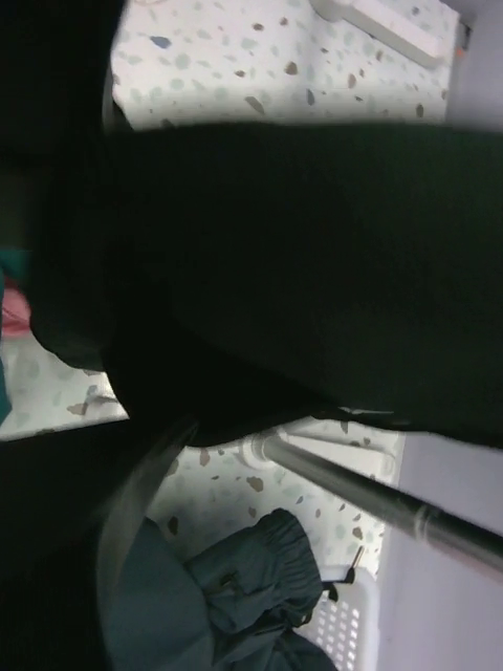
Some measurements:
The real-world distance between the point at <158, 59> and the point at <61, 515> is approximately 51 centimetres.
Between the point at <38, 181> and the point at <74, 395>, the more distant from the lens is the point at <74, 395>.
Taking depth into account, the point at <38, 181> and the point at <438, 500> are 56 centimetres apart.
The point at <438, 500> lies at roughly 50 centimetres from the camera.
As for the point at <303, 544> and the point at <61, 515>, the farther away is the point at <303, 544>.
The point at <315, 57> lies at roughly 51 centimetres from the camera.
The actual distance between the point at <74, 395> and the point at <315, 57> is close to 49 centimetres.
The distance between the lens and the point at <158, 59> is 43 centimetres.
